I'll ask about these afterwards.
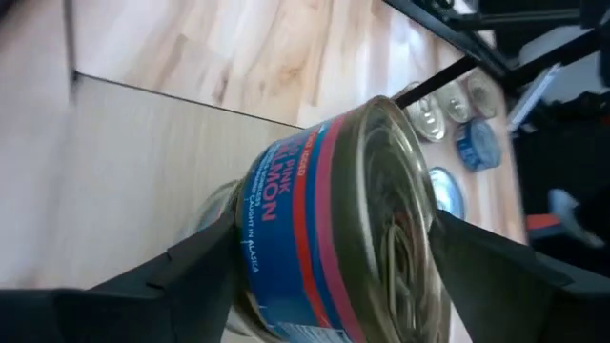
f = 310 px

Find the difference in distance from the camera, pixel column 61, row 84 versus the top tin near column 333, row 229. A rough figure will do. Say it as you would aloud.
thirteen centimetres
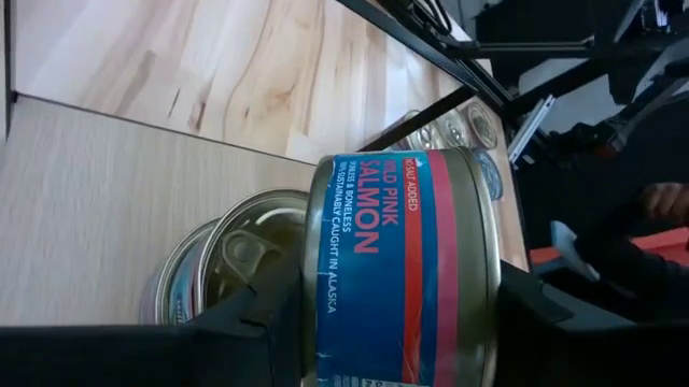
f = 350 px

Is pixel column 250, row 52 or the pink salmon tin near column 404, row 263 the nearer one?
the pink salmon tin near column 404, row 263
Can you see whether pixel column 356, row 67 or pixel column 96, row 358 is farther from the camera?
pixel column 356, row 67
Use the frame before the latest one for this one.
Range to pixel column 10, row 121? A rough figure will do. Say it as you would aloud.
eighteen centimetres
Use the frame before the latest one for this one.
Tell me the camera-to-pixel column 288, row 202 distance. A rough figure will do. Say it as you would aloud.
nine centimetres
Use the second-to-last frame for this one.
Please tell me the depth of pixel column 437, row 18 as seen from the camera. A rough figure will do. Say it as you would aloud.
fifty-six centimetres
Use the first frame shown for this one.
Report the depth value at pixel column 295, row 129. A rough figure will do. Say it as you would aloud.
thirty-one centimetres
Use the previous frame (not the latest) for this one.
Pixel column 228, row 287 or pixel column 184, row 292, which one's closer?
pixel column 184, row 292
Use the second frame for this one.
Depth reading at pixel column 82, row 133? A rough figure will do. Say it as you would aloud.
twenty-one centimetres
